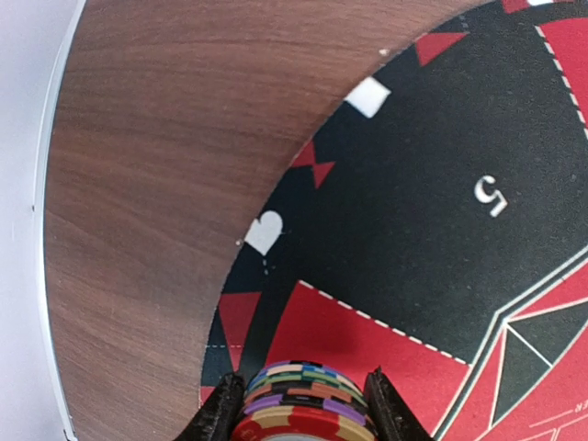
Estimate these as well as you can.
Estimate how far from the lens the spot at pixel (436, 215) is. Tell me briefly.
Roughly 9.7 centimeters from the viewpoint.
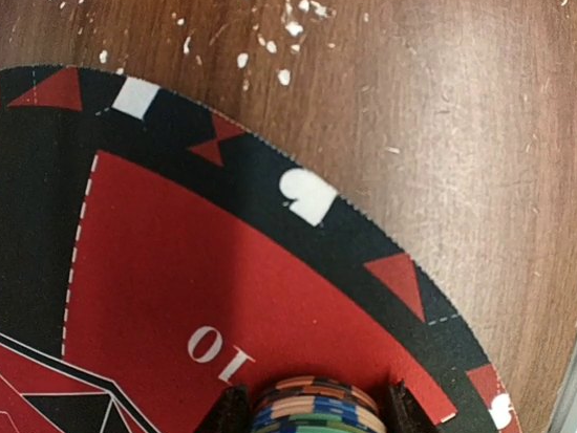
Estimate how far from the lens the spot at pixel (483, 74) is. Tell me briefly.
Roughly 8.4 centimeters from the viewpoint.
